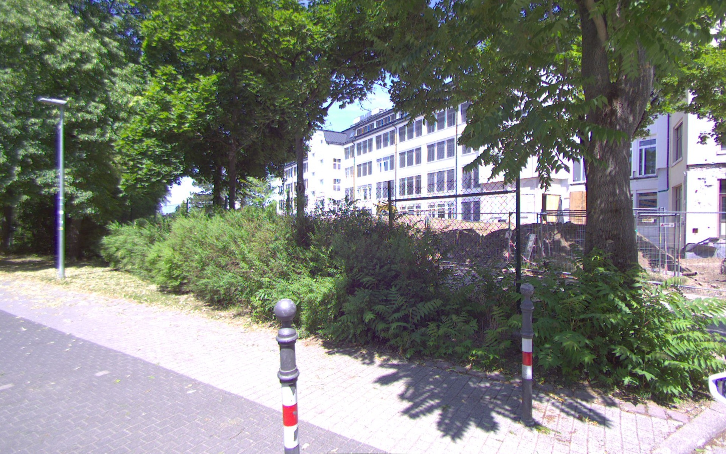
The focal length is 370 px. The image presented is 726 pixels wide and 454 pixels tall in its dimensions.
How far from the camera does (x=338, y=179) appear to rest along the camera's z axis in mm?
73893

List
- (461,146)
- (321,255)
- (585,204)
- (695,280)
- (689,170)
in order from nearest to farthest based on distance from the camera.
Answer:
(461,146) < (585,204) < (321,255) < (695,280) < (689,170)

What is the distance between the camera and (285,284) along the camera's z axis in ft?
17.2

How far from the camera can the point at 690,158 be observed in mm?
23420

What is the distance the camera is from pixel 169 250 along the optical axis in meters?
7.96

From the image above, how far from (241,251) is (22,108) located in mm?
10811

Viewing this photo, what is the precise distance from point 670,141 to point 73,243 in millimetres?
36884

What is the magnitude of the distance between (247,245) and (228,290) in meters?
0.84

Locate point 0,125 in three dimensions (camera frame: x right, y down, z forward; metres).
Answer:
(-10.32, -2.82, 10.51)

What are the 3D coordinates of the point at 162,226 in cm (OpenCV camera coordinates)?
(-517, -8, 944)

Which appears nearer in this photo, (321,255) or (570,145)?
(570,145)

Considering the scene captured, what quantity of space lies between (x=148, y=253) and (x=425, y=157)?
157 feet

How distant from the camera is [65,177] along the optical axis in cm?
1151

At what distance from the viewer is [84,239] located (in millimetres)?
15551

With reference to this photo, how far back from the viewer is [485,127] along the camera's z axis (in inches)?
133

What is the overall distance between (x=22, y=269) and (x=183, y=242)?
8.58 meters

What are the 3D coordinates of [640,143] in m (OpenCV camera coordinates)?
(22.38, -6.73, 30.29)

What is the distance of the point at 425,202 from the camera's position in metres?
53.0

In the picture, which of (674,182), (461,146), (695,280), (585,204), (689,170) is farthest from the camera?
(674,182)

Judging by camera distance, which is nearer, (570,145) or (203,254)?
(570,145)

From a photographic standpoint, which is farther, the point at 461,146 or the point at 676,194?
the point at 676,194

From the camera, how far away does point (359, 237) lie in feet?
18.6

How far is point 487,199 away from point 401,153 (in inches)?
847
